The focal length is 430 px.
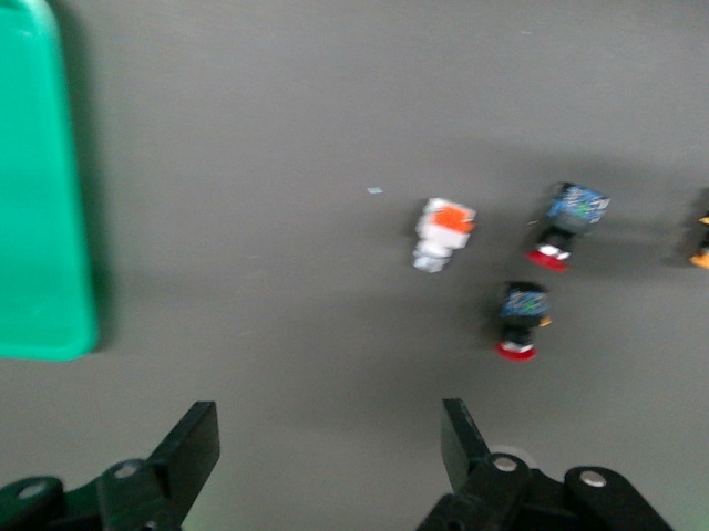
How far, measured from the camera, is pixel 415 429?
0.498m

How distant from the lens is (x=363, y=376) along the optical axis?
0.468 meters

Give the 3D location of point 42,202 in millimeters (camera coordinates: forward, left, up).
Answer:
(389, 288, 62)

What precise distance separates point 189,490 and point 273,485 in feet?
1.475

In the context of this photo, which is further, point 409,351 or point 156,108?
point 409,351

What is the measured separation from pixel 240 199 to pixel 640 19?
1.205ft

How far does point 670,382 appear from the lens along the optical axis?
0.479 m

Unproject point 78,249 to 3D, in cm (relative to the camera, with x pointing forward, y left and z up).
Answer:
(37.5, 24.7, 1.8)

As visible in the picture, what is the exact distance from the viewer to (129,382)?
465 millimetres

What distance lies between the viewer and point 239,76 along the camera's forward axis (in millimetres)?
355

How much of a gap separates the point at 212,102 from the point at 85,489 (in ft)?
1.073

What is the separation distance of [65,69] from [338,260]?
0.912 ft

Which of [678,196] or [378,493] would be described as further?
[378,493]

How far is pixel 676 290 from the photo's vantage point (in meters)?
0.437

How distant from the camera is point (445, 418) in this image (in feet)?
0.468

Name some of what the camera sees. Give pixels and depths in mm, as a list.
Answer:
- green tray [39,198]: 387 mm

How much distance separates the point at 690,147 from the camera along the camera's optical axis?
38.4 cm
